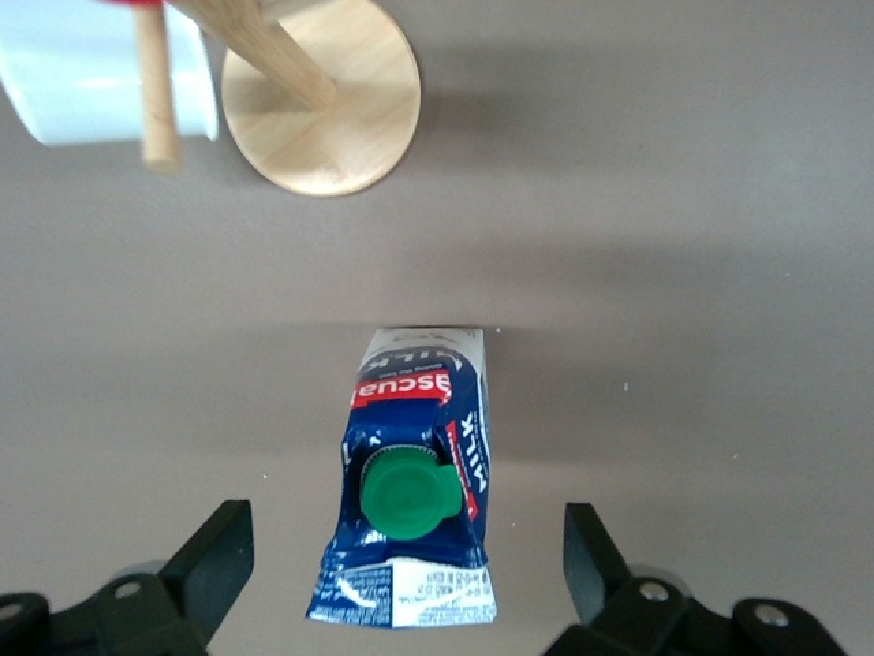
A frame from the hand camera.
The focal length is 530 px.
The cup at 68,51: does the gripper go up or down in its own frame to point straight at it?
up
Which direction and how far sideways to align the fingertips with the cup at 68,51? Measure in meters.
left: 0.121 m
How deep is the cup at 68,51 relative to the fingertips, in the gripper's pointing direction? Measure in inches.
approx. 1.4 in
